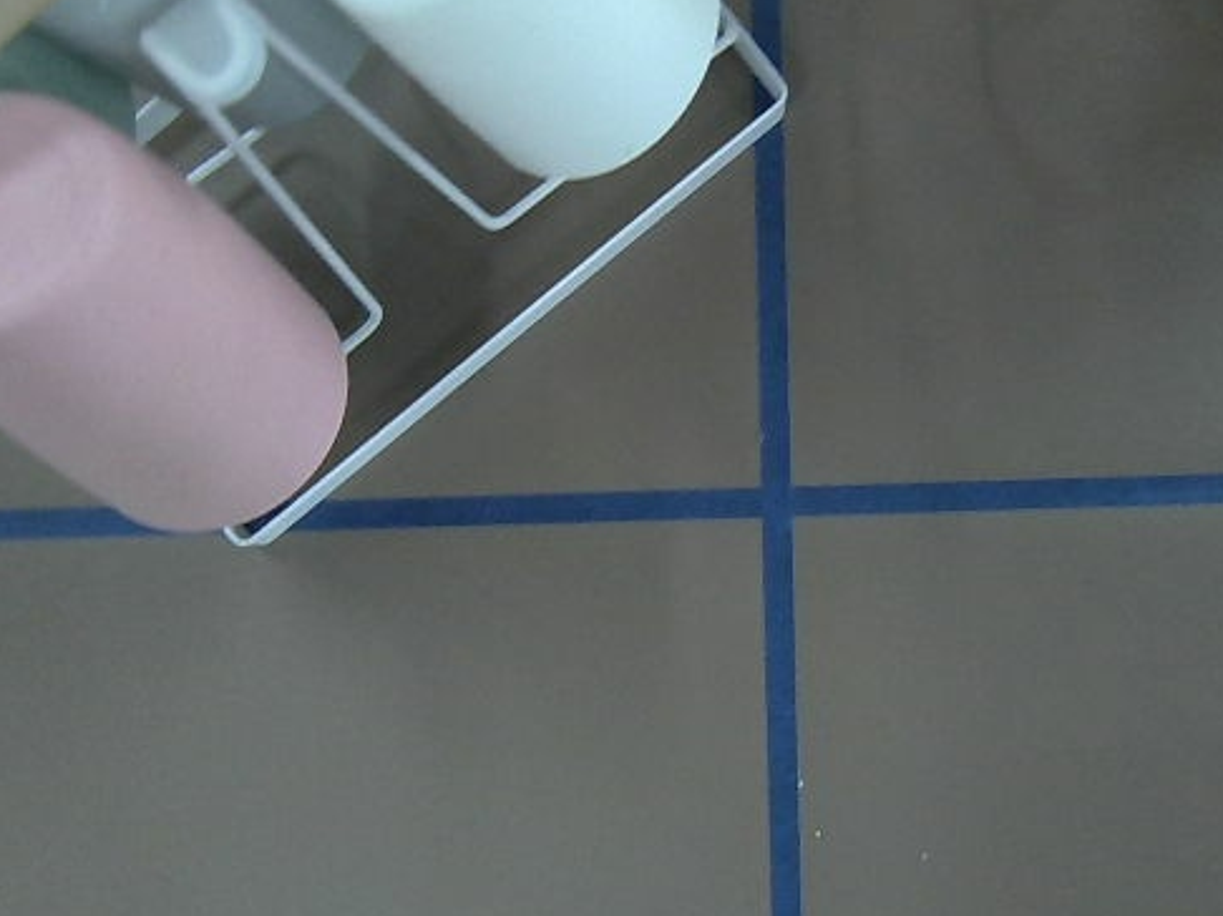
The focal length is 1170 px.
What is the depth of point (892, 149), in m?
0.388
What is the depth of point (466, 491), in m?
0.386
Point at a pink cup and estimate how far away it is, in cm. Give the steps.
Pixel: (96, 308)
Endpoints: (6, 432), (196, 195)
Apparent size = √((196 − 6)² + (432 − 195)²) = 304 px
True size ≈ 6.8 cm
Distance from the camera = focal length × true size ÷ apparent size = 1170 × 6.8 ÷ 304 = 26.2 cm
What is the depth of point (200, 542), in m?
0.386
